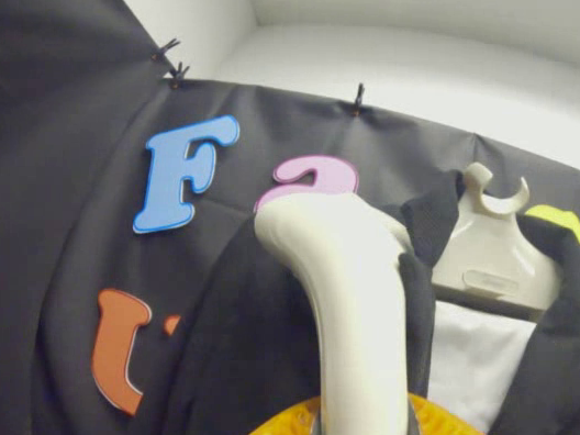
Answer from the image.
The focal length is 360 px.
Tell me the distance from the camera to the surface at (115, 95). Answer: 869 mm
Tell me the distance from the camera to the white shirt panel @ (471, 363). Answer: 194 mm
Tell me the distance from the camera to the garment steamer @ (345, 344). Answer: 115 mm
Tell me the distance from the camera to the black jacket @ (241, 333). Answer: 221 mm
